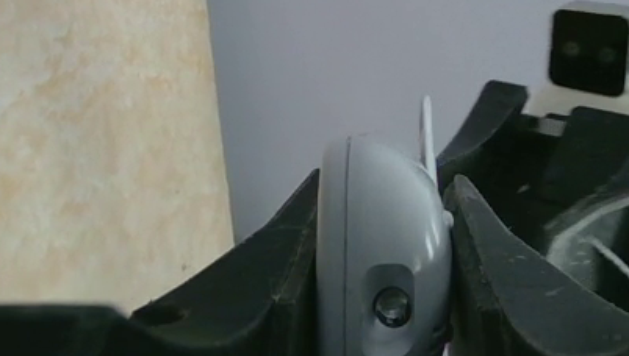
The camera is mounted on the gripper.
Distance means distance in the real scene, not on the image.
The Euclidean distance from the spot at (x=507, y=66) to the spot at (x=460, y=139) measures 0.547 m.
For the spot at (x=495, y=288) versus the spot at (x=507, y=66), the deeper object is the spot at (x=507, y=66).
The distance between the camera and the spot at (x=570, y=39) comes out to 0.319 m.
The spot at (x=43, y=103) appears at a camera distance of 0.509 m.
The camera sees the spot at (x=523, y=295) at a depth of 0.085 m.
From the camera, the spot at (x=33, y=130) is more distant than the spot at (x=460, y=139) by 0.208 m.
The distance separating the spot at (x=523, y=295) and the spot at (x=570, y=39) is roughly 0.268 m.
